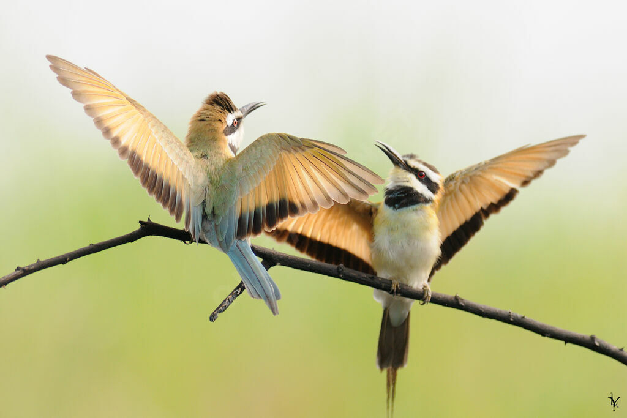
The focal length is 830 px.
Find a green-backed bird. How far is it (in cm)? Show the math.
Location: (222, 171)
Edge pixels: (51, 68), (365, 198)
Size in the image = √((365 - 51)² + (198 - 68)²) = 340 px
Actual size ≈ 23.0 cm
Depth = focal length × actual size / size in the image = 830 × 23.0 / 340 = 56.1 cm
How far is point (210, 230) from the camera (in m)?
0.567
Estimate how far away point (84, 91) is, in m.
0.546
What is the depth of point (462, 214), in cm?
75.8
